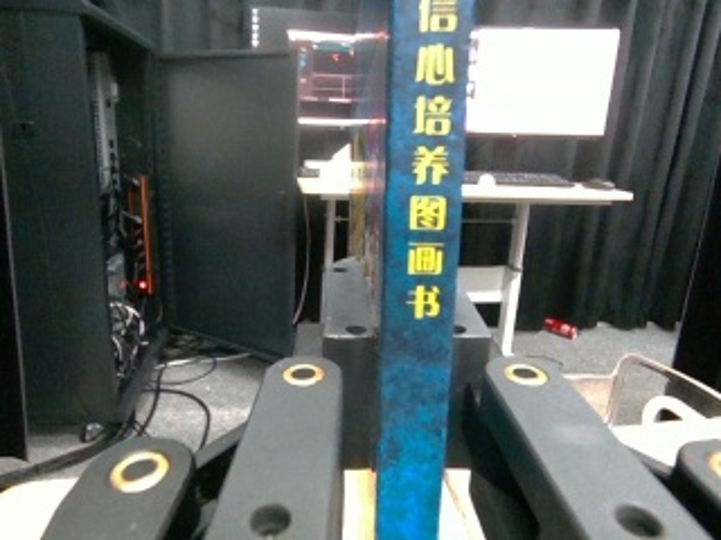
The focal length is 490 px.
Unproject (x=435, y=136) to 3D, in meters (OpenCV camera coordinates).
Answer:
(0.010, -0.017, 0.064)

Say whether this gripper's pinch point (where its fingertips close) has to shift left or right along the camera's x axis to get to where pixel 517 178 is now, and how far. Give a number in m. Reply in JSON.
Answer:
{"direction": "right", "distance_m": 0.490}

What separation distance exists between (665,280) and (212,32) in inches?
91.03

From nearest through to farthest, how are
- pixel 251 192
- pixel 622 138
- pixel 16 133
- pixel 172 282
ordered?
pixel 16 133
pixel 251 192
pixel 172 282
pixel 622 138

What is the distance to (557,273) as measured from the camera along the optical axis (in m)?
2.324

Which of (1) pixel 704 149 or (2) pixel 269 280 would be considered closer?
(2) pixel 269 280

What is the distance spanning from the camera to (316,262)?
183.9 centimetres

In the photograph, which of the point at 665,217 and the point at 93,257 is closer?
the point at 93,257

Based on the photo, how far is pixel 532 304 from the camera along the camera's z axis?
2309 mm

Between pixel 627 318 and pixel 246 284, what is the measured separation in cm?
185.8

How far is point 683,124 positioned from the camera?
220.0 cm

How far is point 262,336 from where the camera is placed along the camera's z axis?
1.673 m

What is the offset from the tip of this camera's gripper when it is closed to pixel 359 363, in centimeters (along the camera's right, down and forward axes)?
(-0.4, 0.8, -3.0)

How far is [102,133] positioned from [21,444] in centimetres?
99.1

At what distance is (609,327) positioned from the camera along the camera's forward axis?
2.452m

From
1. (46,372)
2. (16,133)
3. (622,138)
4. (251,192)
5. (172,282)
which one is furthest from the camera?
(622,138)

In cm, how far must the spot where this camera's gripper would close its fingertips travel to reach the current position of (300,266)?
176.7

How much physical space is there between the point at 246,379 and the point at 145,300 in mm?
469

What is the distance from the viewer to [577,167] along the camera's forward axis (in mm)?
2155

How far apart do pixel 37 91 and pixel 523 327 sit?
207.4 cm

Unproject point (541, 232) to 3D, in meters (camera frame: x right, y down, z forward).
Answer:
(0.800, -0.164, 2.205)

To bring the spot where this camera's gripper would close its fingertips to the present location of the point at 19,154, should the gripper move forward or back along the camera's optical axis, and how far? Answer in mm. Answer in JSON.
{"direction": "forward", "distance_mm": 987}

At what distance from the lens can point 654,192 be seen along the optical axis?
2.241 m

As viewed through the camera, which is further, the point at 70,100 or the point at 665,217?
the point at 665,217

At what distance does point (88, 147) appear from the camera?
1149mm

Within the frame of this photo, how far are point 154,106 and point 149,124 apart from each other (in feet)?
0.206

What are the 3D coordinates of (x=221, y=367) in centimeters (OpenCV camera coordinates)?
(-52.5, 37.1, 182.4)
